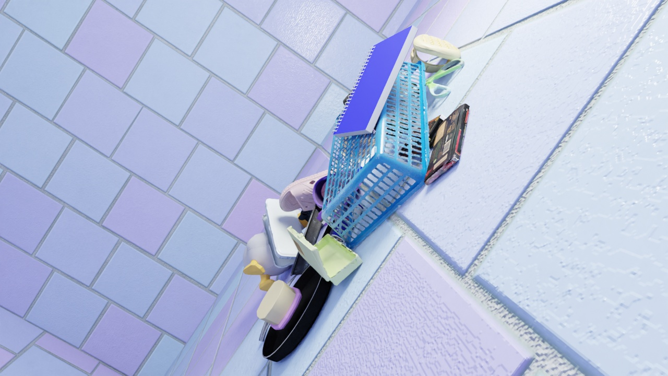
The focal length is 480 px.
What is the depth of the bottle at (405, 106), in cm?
112.4
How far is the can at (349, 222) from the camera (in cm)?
103.5
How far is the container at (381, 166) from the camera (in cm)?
96.4
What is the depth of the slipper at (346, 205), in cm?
114.2
